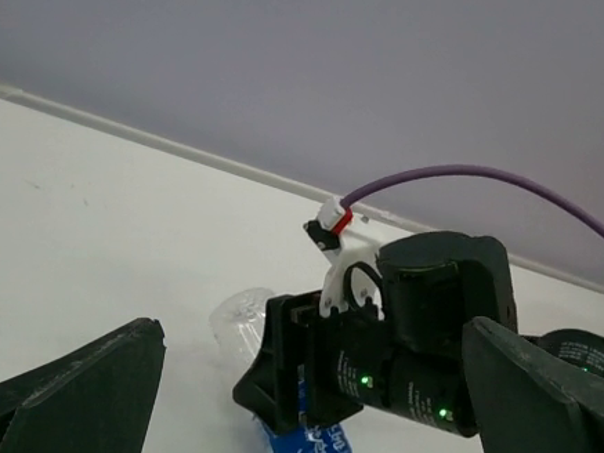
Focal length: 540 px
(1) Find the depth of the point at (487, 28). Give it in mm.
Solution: Approximately 664mm.
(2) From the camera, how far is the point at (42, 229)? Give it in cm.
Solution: The camera is 54.9cm from the point at (42, 229).
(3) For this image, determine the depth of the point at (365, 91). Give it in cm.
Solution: About 71.9cm.
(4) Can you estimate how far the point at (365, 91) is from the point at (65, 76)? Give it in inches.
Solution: Roughly 14.9in.
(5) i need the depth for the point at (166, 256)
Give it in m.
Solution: Somewhere near 0.589m.
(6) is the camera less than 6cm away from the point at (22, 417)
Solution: no
